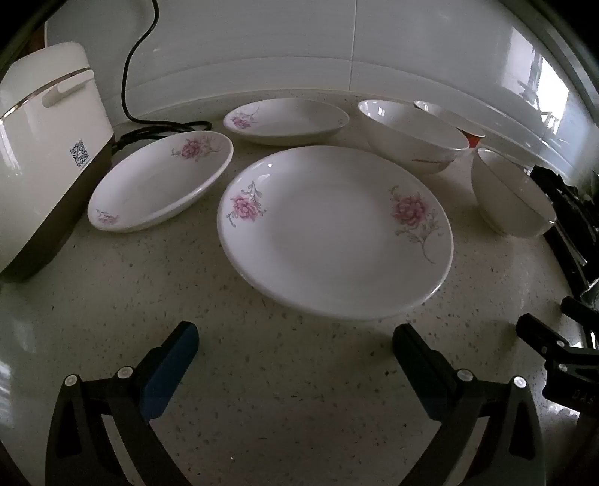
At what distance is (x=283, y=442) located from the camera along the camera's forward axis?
0.09m

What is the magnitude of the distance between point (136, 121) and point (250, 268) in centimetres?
38.3

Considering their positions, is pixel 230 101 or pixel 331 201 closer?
pixel 331 201

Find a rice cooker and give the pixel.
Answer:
[40, 149]

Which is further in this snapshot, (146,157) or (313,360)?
(146,157)

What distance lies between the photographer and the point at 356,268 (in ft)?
0.45

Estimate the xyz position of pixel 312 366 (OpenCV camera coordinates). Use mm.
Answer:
(9, 59, 111)

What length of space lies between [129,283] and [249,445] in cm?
13.4

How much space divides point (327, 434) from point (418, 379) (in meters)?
0.05

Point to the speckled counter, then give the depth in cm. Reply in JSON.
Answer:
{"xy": [261, 392], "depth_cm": 10.2}

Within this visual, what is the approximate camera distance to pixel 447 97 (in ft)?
0.90

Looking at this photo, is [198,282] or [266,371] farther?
[198,282]

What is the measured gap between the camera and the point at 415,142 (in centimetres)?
14.0

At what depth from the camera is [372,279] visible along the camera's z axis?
0.13m

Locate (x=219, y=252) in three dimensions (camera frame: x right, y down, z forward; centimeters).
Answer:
(-5.2, -0.1, 15.4)

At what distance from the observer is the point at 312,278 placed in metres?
0.13

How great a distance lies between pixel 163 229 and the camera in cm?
16.8

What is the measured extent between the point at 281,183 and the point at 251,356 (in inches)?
4.91

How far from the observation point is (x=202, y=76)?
25.3 centimetres

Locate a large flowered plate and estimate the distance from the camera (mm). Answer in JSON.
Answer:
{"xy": [333, 232], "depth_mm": 156}
